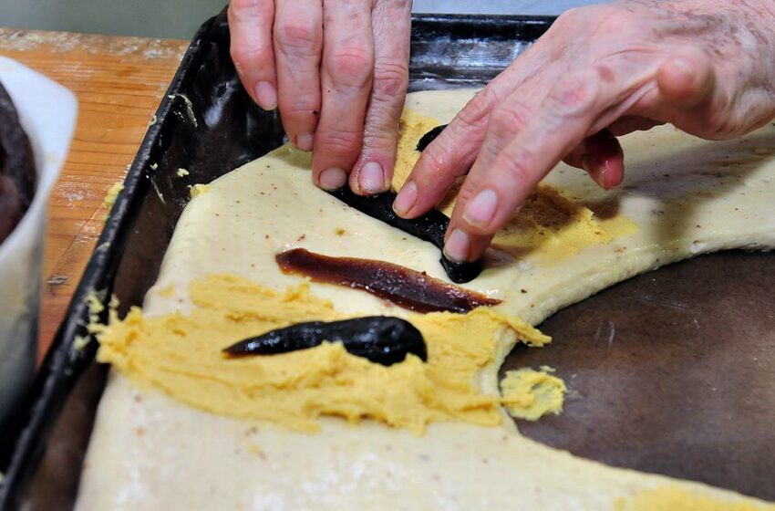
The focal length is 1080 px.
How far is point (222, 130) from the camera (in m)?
0.517
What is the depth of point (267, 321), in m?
0.396
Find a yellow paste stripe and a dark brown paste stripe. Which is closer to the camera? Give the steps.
Yellow paste stripe: at (313, 370), depth ≈ 36.5 cm
Dark brown paste stripe: at (383, 281), depth ≈ 42.3 cm
Compare the depths: 36.5 < 42.3
Closer to the camera: yellow paste stripe
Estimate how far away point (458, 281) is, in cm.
42.9
